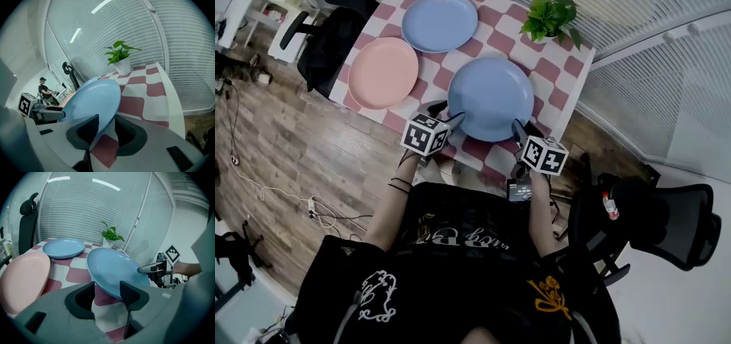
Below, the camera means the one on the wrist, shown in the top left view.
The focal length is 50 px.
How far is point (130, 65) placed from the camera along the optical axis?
0.306 meters

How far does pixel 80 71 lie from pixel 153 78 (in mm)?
931

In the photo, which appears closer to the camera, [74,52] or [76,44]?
[76,44]

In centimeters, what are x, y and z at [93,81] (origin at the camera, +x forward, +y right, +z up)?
(52.2, -13.6, 4.6)

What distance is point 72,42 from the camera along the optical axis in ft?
1.650

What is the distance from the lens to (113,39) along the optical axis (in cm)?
34.8

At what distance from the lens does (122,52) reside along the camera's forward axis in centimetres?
27.4

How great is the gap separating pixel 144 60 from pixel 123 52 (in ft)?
0.608

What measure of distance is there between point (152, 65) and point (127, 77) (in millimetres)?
188

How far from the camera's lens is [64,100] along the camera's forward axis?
0.454m

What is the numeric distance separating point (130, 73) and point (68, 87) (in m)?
1.501

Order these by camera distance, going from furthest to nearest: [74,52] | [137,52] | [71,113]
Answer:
[74,52] > [137,52] > [71,113]

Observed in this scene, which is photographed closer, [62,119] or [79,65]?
[62,119]

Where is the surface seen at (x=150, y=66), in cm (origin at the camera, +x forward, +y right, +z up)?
(26.8, 25.8, 11.8)

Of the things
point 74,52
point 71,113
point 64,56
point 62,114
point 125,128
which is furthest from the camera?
point 64,56

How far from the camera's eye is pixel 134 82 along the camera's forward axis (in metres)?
0.230

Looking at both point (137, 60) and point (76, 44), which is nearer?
point (137, 60)

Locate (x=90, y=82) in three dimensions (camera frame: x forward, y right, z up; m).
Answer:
(0.542, -0.176, 0.034)

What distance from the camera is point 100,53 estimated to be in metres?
0.478

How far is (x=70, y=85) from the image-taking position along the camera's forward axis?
118.1cm

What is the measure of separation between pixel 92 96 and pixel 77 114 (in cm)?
9.3

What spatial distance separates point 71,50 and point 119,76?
0.765 metres

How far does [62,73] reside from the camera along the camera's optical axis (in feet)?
4.220
